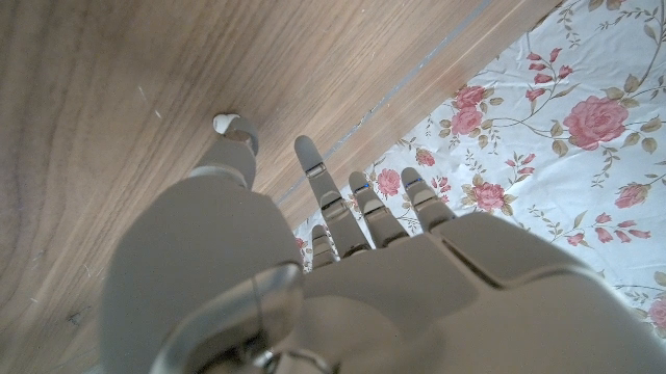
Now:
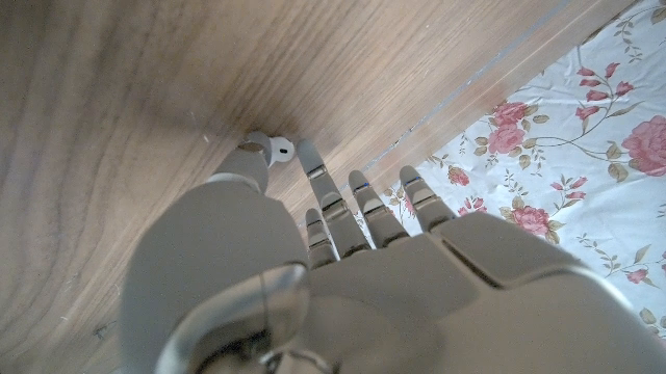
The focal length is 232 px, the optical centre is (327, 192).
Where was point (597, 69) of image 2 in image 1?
[543, 53]
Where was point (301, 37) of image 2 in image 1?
[237, 19]
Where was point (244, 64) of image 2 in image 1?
[184, 43]
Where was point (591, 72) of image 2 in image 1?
[538, 56]
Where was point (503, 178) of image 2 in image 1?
[464, 157]
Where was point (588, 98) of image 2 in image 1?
[536, 81]
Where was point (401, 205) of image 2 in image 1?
[374, 187]
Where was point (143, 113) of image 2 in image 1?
[91, 87]
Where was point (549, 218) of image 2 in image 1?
[505, 192]
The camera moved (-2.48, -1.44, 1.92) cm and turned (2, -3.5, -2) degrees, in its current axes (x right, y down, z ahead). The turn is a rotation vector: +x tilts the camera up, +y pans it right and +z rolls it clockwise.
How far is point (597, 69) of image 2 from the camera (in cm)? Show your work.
Same point in image 1: (543, 53)
Lens distortion: small, but non-square pixels can throw off triangulation
Estimated depth ≈ 40.7 cm
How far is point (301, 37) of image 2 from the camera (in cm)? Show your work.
Same point in image 1: (237, 19)
Lens distortion: small, but non-square pixels can throw off triangulation
Estimated depth ≈ 10.8 cm
